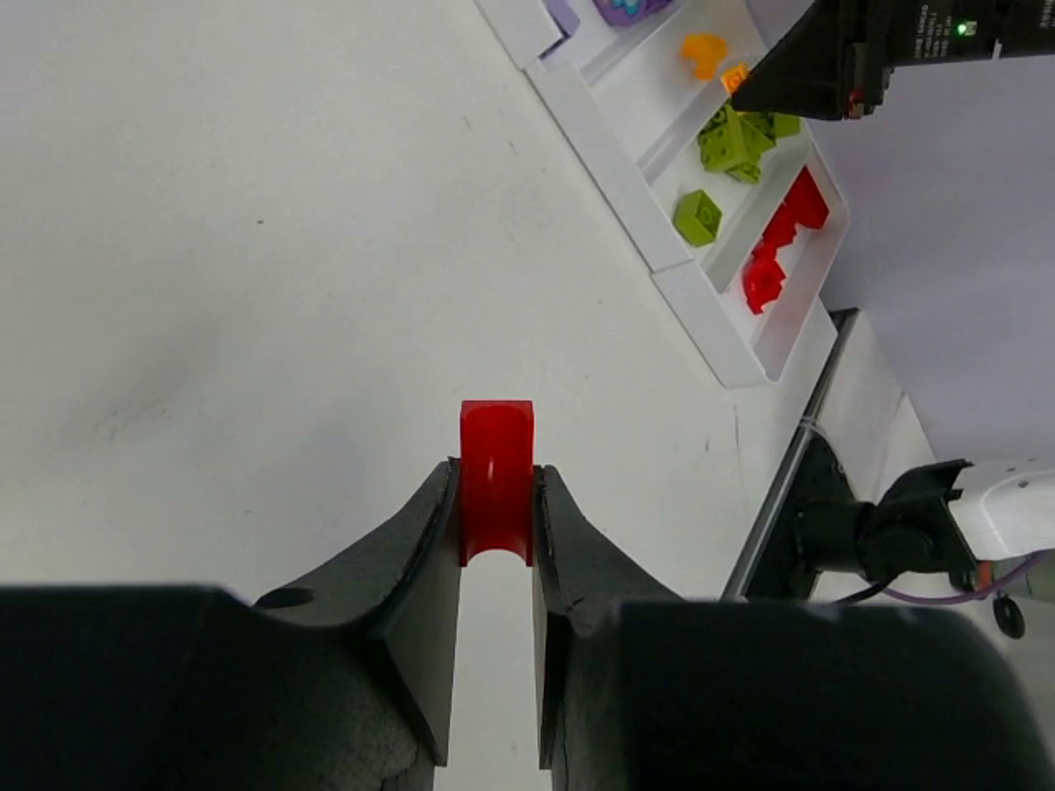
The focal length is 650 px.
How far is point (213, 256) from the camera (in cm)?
30.2
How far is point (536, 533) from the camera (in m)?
0.100
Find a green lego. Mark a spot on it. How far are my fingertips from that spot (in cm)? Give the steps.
Where the fingertips would meet: at (499, 476), depth ≈ 14.9 cm
Green lego: at (698, 215), depth ≈ 51.3 cm
Forward = object depth − fingertip depth = 51.3 − 14.9 = 36.4 cm
Right of the fingertips ≈ 14.4 cm
Down from the fingertips ≈ -16.5 cm
Total distance = √(forward² + right² + down²) = √(36.4² + 14.4² + (-16.5)²) = 42.5 cm
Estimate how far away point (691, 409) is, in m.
0.520
